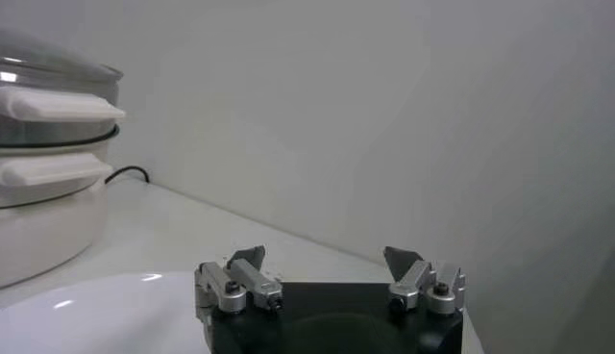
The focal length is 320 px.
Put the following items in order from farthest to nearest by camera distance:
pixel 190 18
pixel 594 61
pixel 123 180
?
pixel 123 180, pixel 190 18, pixel 594 61

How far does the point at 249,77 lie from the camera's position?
1.821 feet

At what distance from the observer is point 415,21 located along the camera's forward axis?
1.538ft

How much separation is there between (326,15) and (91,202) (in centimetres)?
42.6

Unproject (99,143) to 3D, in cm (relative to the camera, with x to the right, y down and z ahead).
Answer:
(-23.2, -3.8, 34.2)

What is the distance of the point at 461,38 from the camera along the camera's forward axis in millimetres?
457

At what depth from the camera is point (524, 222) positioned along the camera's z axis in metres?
0.480

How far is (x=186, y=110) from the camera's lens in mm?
598

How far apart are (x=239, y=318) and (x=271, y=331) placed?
0.016m

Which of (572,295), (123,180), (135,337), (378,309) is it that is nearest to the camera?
(378,309)

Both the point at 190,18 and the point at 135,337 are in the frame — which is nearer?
the point at 135,337

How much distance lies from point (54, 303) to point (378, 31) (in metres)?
0.517

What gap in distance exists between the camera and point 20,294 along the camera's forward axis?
30.8 centimetres

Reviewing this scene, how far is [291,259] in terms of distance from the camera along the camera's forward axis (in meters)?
0.501

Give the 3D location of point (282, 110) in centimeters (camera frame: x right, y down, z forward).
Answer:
(-5.1, -11.9, 54.9)

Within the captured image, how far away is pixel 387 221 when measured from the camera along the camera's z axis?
53.6 cm

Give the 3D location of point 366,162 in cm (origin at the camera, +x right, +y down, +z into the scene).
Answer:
(9.3, -2.7, 52.6)

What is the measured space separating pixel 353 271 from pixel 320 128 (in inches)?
9.59

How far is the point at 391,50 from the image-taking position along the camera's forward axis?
48.4 centimetres

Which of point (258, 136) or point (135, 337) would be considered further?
point (258, 136)

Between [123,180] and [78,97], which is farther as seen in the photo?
[123,180]

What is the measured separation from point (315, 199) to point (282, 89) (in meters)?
0.200

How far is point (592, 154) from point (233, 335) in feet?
1.772
